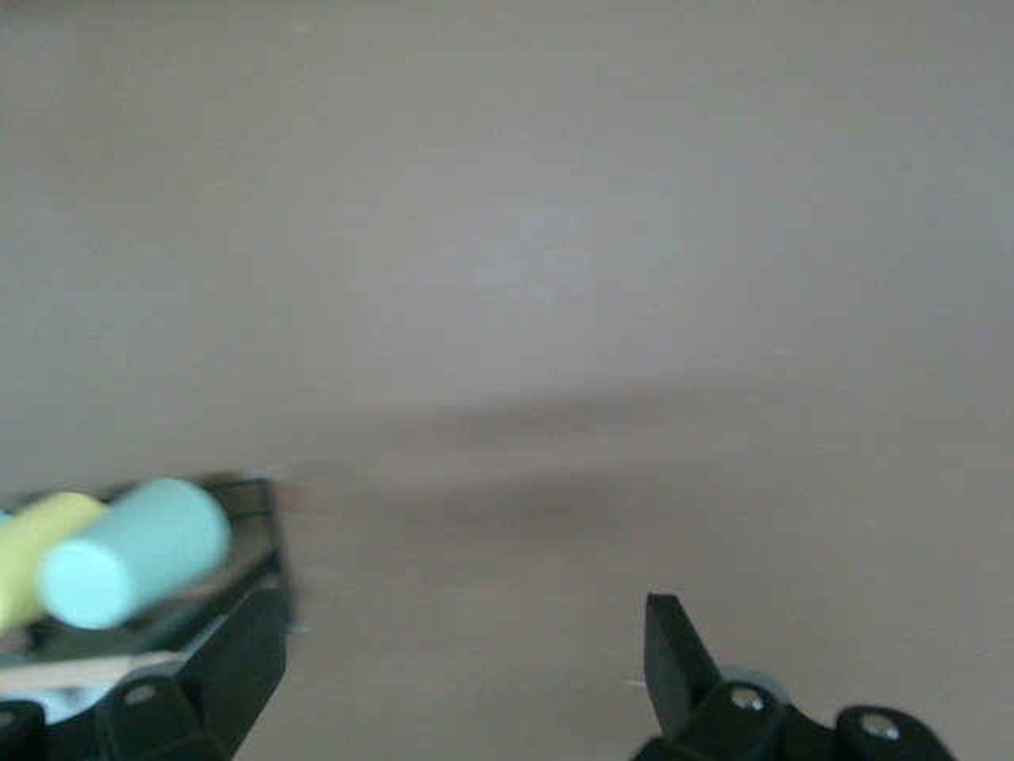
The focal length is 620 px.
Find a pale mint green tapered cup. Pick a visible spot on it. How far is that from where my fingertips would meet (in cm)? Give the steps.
Where the fingertips would meet: pixel (470, 606), depth ≈ 16.4 cm
Pale mint green tapered cup: pixel (160, 538), depth ≈ 37.7 cm
Ahead = object depth - fingertip depth = 37.7 - 16.4 = 21.3 cm
Right of the fingertips ≈ -20.6 cm
Down from the fingertips ≈ 3.7 cm
Distance = √(ahead² + right² + down²) = √(21.3² + (-20.6)² + 3.7²) = 29.9 cm
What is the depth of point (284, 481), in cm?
50.7
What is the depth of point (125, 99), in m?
0.478
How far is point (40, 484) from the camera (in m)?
0.516
